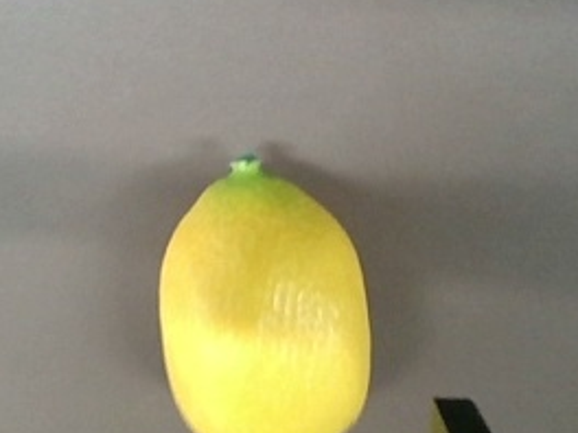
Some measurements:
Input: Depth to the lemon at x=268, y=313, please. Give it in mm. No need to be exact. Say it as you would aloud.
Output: two hundred thirty-four millimetres
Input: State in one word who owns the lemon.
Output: Unknown
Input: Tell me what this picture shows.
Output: A yellow lemon, possibly artificial, with a green stem end rests on a plain grey surface, with a small dark object at the lower right edge.
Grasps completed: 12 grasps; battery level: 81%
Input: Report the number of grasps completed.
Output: 12 grasps have been completed.
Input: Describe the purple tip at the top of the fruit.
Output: The tip at the top of the fruit is green, not purple.
